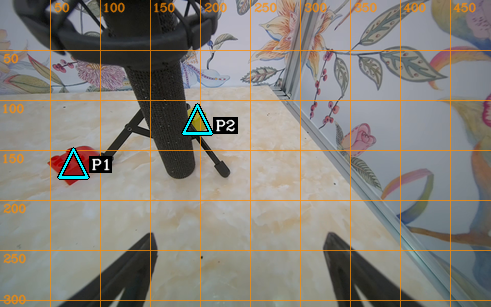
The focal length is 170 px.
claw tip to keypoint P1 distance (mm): 238
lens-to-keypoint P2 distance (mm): 288
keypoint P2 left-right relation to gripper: left
